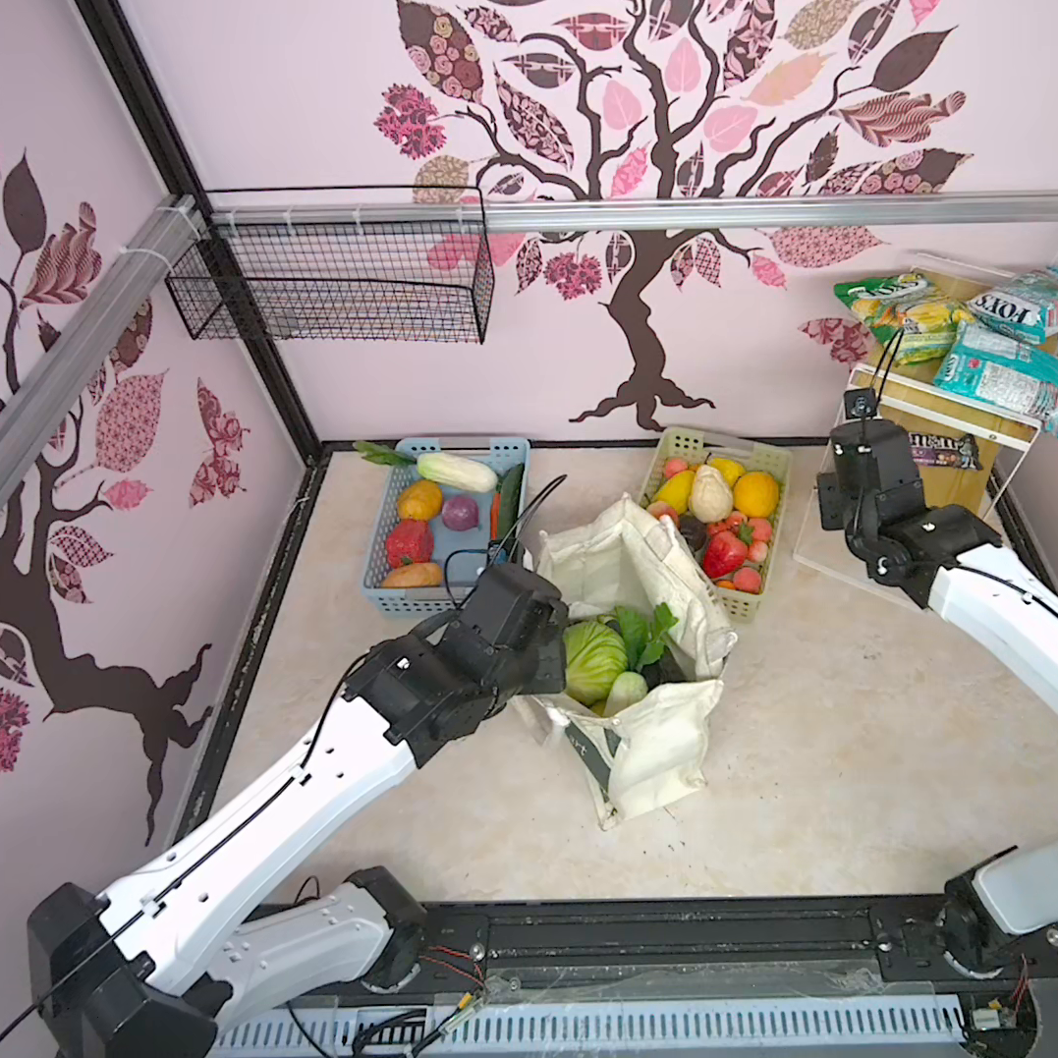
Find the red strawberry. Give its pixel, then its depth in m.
(725, 553), 1.037 m
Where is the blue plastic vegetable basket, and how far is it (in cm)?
(445, 515), 109.4 cm
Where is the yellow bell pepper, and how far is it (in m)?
(422, 500), 1.082 m
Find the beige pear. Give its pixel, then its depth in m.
(711, 502), 1.051 m
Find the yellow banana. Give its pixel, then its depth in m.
(675, 491), 1.096 m
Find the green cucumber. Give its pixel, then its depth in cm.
(509, 494), 107.0 cm
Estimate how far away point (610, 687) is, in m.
0.843
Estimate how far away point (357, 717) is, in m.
0.483
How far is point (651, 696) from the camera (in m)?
0.691
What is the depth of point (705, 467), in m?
1.067
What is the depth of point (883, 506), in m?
0.619
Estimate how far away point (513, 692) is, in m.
0.595
